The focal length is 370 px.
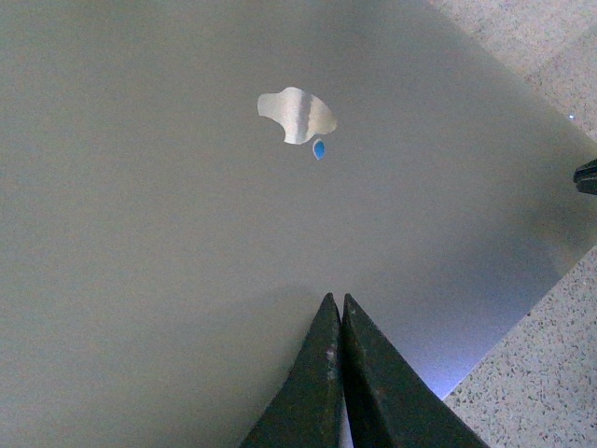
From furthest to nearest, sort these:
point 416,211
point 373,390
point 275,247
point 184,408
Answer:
point 416,211
point 275,247
point 184,408
point 373,390

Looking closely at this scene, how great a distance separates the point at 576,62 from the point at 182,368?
0.428m

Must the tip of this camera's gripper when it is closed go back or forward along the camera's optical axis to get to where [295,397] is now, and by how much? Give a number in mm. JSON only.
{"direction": "back", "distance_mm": 37}

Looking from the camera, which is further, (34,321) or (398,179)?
(398,179)

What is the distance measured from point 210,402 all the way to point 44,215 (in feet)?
0.219

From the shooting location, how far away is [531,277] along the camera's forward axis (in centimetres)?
13.7

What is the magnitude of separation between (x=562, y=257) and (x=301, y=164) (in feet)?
0.368

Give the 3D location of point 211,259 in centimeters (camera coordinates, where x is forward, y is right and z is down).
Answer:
(10.5, -2.4, 0.8)

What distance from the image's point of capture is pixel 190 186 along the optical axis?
0.373 feet

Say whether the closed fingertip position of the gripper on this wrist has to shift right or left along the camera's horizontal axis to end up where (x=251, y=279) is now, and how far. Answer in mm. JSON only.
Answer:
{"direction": "left", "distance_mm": 22}

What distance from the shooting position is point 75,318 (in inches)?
3.56

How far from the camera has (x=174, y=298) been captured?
3.86 inches

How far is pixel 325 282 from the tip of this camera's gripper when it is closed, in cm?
1.0

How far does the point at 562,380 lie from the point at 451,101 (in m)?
0.158

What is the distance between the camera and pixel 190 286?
0.329 feet

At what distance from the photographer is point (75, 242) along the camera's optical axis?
9.8 centimetres

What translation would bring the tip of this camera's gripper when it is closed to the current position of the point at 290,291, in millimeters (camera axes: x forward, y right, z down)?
(4, -11, -4)

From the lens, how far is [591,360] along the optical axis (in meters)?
0.207

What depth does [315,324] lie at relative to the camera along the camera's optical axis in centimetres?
8.5

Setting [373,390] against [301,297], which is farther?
[301,297]

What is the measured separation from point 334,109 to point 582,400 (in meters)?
0.199

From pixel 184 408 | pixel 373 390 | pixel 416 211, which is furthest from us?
pixel 416 211

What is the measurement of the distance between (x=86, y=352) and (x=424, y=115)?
0.153 meters

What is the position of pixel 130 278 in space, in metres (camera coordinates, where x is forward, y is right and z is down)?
(0.098, -0.044, 0.013)

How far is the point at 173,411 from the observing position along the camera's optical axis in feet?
0.285

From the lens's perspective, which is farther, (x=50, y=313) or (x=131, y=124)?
(x=131, y=124)

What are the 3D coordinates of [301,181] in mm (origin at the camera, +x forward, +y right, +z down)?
(125, 1, -16)
